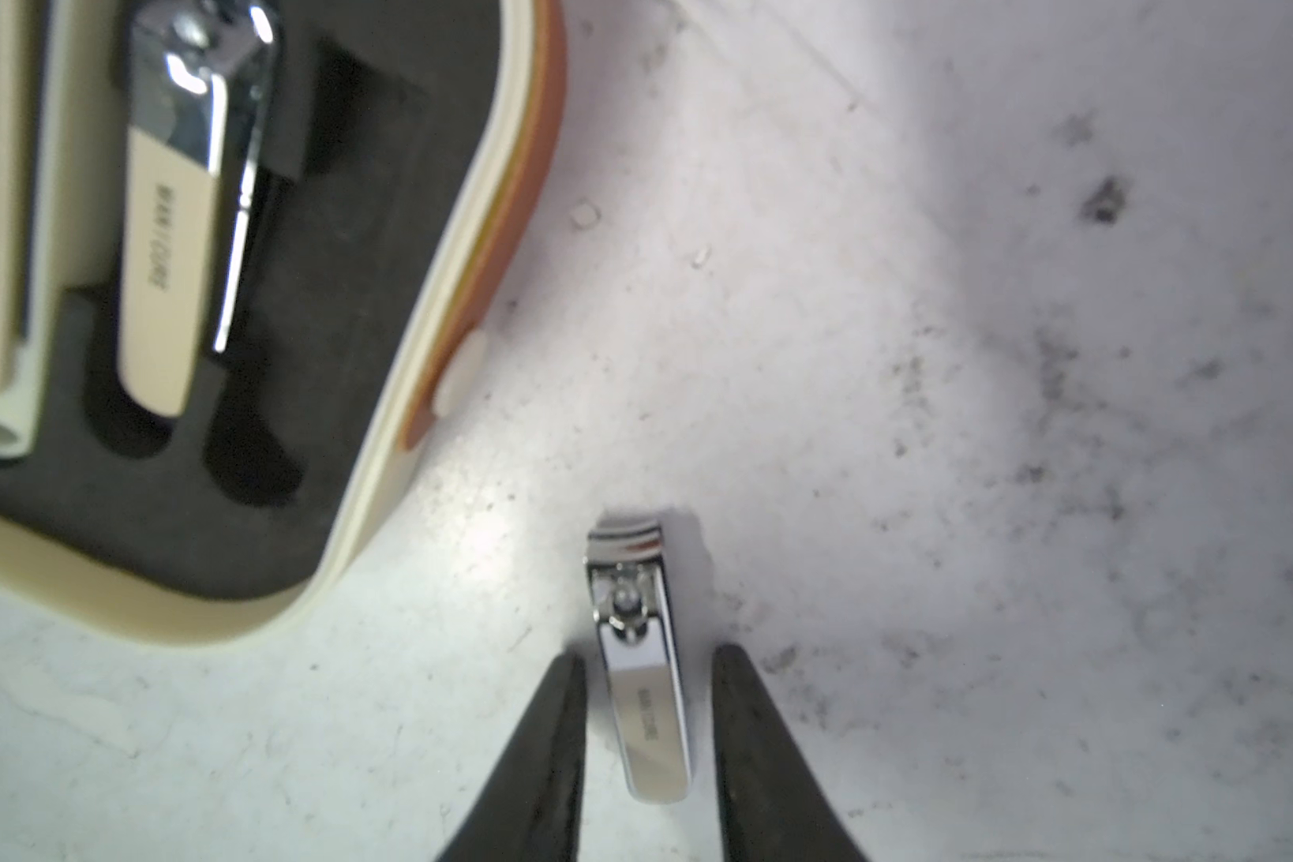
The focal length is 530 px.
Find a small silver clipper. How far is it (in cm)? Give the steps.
Pixel: (645, 728)
Endpoints: (604, 668), (677, 658)
Size in the image = √((677 − 604)² + (668 − 658)²) = 74 px
Actual size ≈ 1.2 cm
Distance from the camera = focal length × actual size / size in the image = 530 × 1.2 / 74 = 8.6 cm
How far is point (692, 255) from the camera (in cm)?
7.8
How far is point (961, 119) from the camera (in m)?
0.07
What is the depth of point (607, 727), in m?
0.10
